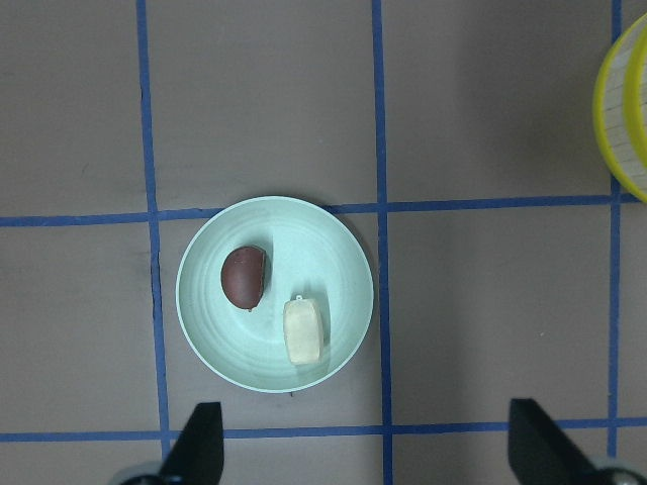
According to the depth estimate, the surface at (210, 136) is 19.3in from the camera.
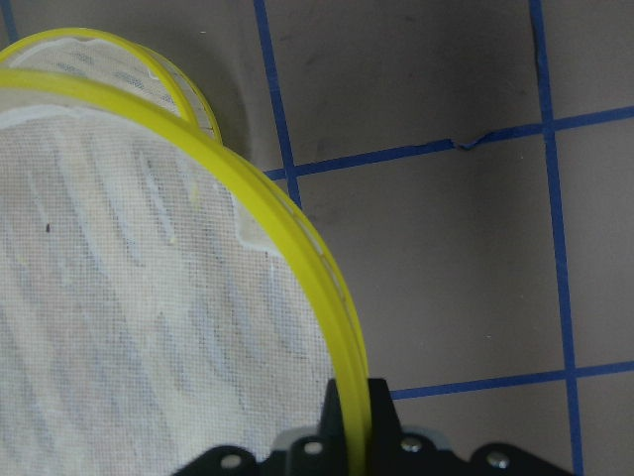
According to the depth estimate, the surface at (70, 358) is 6.8in from the camera.
